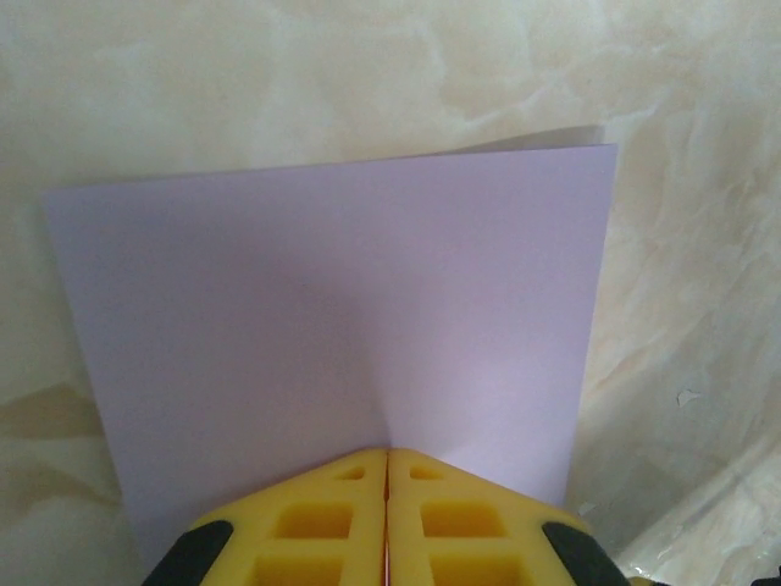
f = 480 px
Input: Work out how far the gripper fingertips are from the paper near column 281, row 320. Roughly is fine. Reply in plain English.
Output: Distance is 40 mm.
